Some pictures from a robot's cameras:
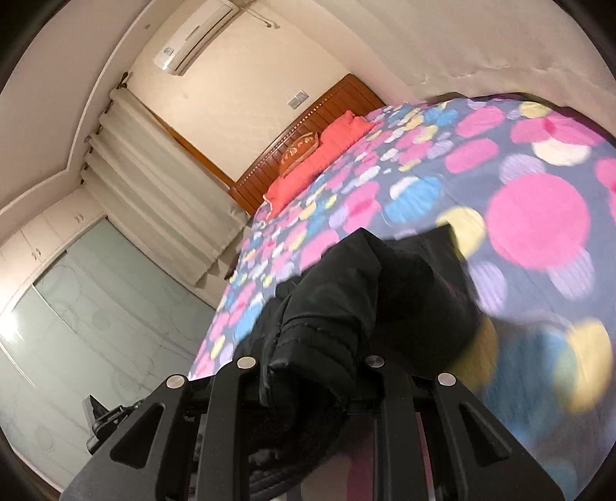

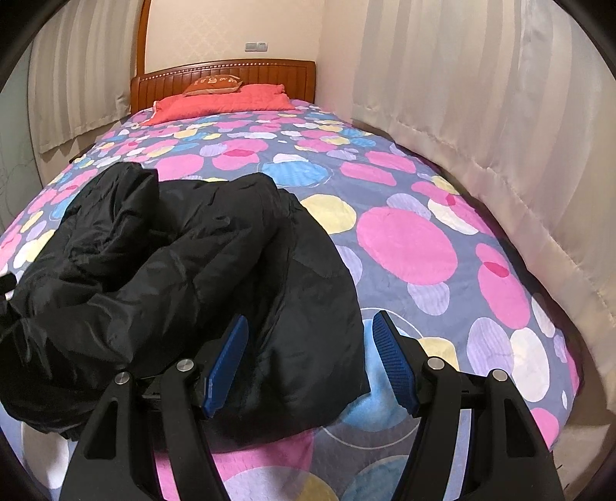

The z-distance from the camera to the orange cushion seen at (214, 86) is 104 centimetres.
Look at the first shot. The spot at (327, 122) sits 159 centimetres from the camera.
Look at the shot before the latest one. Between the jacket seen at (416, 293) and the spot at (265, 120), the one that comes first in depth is the jacket seen at (416, 293).
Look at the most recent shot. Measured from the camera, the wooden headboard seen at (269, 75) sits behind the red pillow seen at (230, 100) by 25 centimetres.
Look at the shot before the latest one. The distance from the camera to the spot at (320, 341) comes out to 8 centimetres.
